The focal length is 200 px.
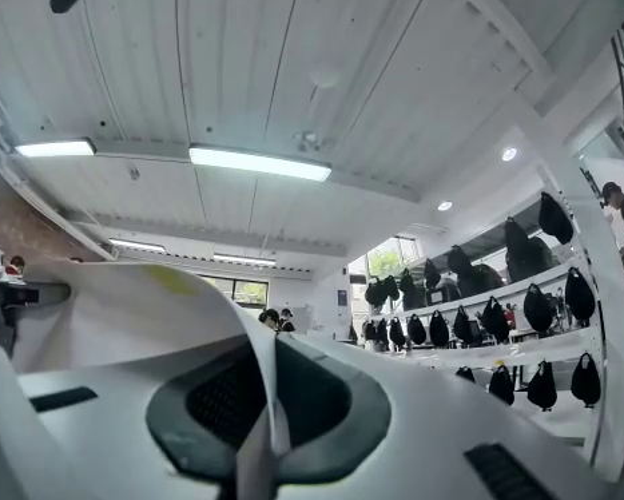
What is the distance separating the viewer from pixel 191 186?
2111mm

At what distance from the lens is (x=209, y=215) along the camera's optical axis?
2749 mm

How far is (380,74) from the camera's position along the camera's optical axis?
3.707ft

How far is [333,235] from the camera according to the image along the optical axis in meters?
3.498

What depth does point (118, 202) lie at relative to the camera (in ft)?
7.206

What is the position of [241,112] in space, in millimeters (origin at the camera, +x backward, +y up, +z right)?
(-1351, 1114, -545)

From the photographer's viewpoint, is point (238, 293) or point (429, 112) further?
point (238, 293)

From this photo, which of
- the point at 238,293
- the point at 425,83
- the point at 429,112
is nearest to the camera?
the point at 425,83

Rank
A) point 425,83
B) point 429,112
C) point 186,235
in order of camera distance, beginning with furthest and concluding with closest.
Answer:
point 186,235
point 429,112
point 425,83

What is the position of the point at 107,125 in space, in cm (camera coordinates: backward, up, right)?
(-109.8, 118.0, -190.2)

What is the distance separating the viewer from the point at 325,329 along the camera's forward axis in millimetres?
4734

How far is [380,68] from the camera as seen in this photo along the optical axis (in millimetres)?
1091

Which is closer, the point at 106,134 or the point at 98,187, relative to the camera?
the point at 106,134

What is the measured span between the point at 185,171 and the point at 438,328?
280.8 centimetres

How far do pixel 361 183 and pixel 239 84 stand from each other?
4.912 ft

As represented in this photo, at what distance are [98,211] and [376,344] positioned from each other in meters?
4.716

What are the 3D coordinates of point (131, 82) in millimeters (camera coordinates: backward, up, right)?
(-860, 1302, -1348)

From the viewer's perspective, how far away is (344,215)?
2899 mm

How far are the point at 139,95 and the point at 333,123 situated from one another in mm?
1659

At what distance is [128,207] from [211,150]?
7.879ft

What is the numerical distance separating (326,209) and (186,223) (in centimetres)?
229.2

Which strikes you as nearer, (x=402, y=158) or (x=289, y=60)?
(x=289, y=60)

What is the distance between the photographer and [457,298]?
147.4 cm
